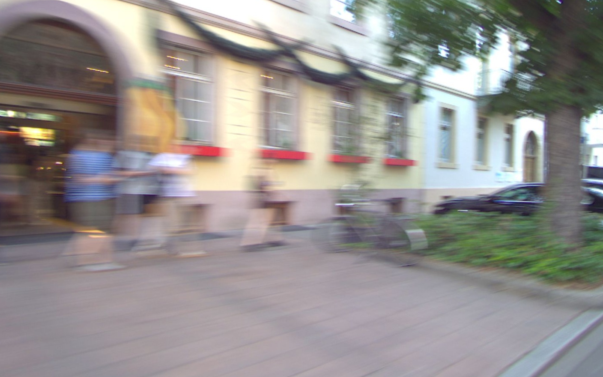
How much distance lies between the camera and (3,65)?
8907 millimetres

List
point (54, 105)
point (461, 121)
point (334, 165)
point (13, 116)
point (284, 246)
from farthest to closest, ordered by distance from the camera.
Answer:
point (461, 121) > point (13, 116) > point (334, 165) > point (54, 105) > point (284, 246)

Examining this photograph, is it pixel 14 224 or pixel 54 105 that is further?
pixel 14 224

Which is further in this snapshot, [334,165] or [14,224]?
[334,165]

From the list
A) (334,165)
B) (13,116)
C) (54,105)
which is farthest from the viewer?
(13,116)

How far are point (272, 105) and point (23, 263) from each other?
21.9 feet

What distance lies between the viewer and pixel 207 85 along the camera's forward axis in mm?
9009

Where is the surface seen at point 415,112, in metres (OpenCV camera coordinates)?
(3.78, -2.43, 14.00)

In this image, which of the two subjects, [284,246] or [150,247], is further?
[284,246]

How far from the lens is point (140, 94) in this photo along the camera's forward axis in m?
7.84

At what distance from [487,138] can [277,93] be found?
10.7 metres

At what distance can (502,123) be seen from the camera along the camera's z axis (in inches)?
730

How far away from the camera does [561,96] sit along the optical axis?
6.00 m

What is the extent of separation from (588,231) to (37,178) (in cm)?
1090

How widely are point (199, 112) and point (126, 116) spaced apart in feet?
5.88

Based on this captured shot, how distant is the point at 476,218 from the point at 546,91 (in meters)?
2.22

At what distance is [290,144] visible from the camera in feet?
34.6

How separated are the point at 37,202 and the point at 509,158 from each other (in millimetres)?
18818

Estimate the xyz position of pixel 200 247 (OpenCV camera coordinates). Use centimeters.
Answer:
(-168, 95, 710)

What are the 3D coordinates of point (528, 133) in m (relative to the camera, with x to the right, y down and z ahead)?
(11.07, -2.56, 20.61)

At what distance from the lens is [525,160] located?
20.4 m

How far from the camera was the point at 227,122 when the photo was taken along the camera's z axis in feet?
30.1

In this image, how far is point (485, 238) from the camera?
6.56 m
